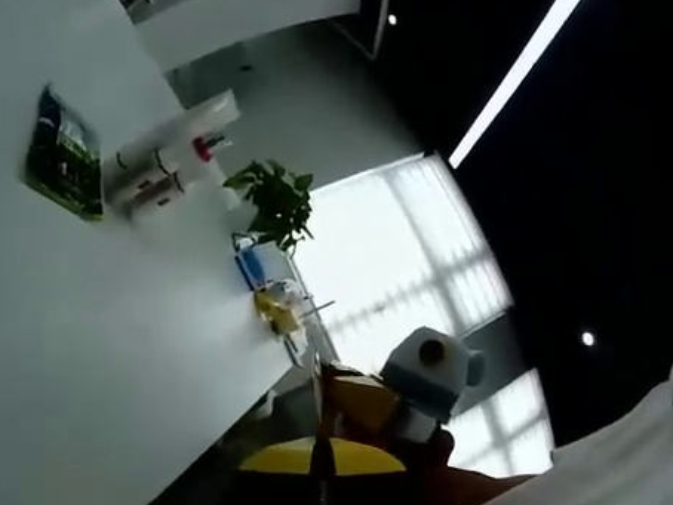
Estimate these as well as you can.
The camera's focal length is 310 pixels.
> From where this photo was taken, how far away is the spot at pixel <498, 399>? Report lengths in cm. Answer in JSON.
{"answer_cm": 253.1}
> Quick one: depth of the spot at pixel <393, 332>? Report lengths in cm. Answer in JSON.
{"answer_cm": 259.8}
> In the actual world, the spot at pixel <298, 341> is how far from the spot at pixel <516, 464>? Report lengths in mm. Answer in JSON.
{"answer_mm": 2974}
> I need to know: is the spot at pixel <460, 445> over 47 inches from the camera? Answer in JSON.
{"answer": true}
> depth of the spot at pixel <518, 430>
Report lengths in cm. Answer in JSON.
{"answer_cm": 247.5}
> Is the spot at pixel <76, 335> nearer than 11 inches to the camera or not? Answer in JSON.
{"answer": true}
